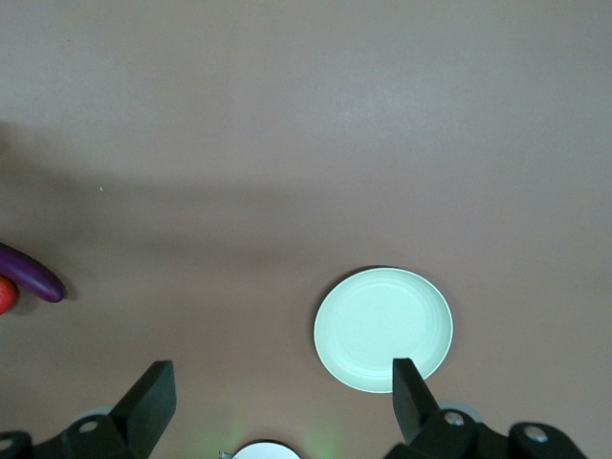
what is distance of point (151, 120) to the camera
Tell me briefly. Point (151, 120) sits 556 millimeters from the camera.
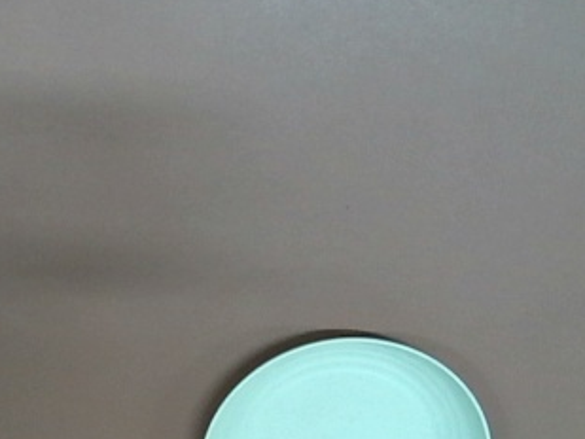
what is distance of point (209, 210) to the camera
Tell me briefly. Point (209, 210) sits 526 millimeters from the camera.
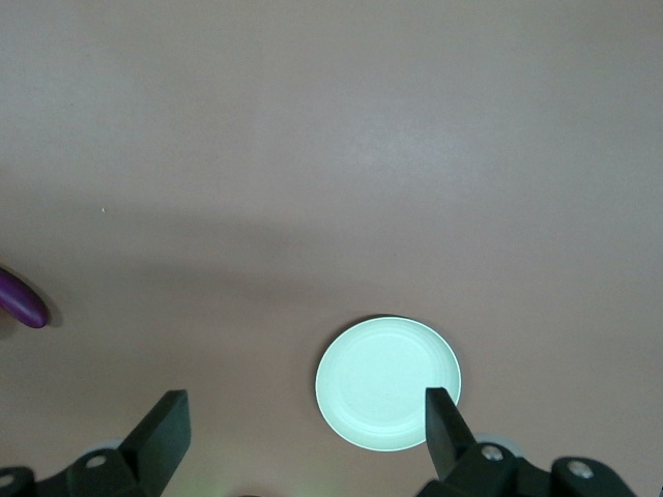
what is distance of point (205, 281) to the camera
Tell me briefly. Point (205, 281) sits 614 millimeters from the camera.
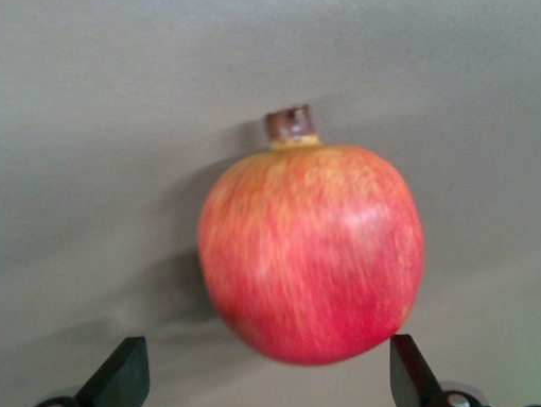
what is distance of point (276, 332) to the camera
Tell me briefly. Point (276, 332) sits 128 millimeters from the camera.
